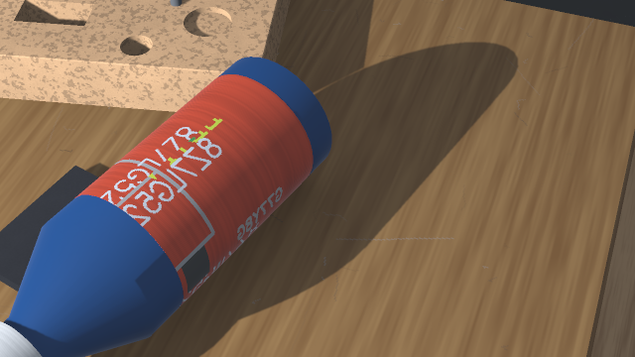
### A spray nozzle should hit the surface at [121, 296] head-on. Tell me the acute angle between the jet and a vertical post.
61 deg

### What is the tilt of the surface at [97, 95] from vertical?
0 deg

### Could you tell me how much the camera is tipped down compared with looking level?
47 deg

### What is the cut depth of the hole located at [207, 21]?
0.4 centimeters

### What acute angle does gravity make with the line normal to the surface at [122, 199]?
2 deg

